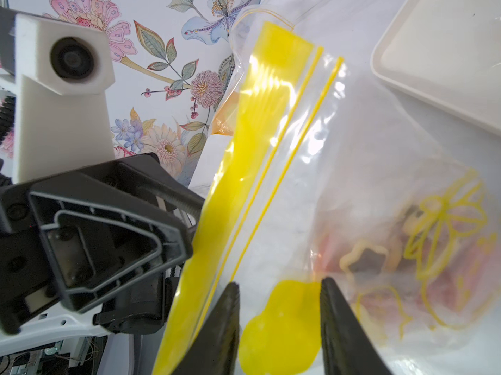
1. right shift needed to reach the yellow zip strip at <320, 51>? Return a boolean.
true
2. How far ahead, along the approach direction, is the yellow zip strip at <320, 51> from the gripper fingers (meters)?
0.023
